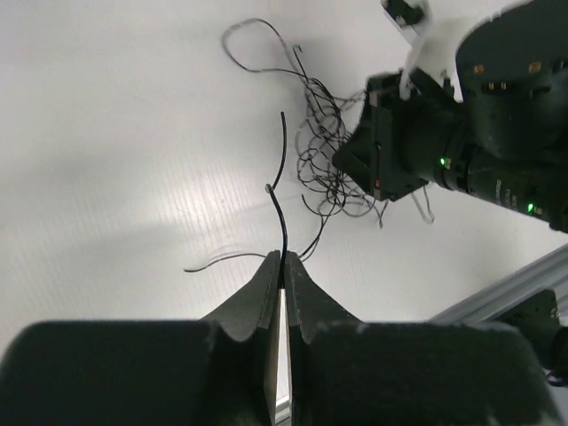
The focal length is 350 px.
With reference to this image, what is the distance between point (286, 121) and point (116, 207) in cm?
17.7

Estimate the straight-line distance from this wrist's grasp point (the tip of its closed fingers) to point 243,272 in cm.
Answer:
19.0

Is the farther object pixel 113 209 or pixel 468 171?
pixel 113 209

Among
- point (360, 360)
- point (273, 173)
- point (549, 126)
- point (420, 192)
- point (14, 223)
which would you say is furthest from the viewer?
point (420, 192)

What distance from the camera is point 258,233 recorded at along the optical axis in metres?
0.338

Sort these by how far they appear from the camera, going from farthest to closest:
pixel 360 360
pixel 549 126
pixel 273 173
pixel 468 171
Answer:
pixel 273 173 > pixel 468 171 > pixel 549 126 > pixel 360 360

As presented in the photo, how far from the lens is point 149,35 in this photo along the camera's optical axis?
0.975ft

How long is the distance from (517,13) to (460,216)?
331 mm

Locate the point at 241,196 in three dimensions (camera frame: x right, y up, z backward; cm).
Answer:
(-3.1, 2.4, -33.1)

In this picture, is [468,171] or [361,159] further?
[361,159]

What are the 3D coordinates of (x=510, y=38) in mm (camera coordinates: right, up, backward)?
(107, 82, -150)

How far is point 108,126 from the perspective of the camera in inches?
11.32

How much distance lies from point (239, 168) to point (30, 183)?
16.7 cm

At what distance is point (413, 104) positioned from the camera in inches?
9.46

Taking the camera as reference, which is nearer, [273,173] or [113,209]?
[113,209]

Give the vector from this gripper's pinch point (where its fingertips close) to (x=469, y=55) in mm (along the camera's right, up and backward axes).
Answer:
(95, 96, -10)

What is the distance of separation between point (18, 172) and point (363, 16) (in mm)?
371

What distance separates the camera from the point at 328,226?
1.204 feet

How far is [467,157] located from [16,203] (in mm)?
324

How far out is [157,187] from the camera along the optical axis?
0.994ft

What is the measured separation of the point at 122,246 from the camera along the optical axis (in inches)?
11.62

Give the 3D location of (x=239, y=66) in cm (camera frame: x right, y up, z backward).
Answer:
(-3.3, 14.8, -32.7)

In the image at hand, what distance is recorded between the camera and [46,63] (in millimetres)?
270

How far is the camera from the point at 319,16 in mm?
359

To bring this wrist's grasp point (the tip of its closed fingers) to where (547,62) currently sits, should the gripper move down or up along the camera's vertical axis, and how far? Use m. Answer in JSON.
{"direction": "up", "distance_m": 0.083}

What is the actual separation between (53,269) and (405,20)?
317 mm

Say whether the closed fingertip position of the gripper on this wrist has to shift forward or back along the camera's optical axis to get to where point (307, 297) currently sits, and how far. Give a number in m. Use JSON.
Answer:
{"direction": "back", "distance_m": 0.057}
